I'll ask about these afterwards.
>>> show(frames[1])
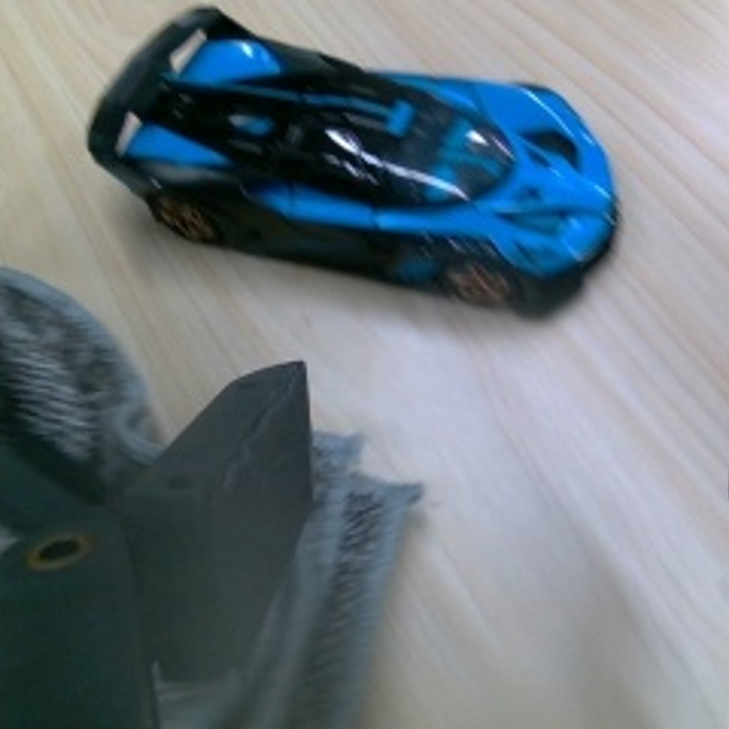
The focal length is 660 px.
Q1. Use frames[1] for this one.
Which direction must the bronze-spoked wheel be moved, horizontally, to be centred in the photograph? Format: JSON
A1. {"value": "right"}

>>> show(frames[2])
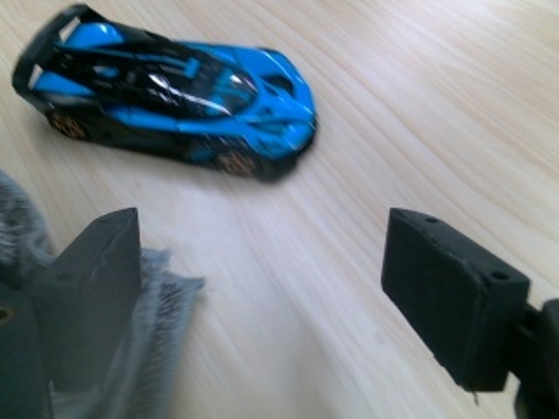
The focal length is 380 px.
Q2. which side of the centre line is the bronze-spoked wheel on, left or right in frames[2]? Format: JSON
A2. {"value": "left"}

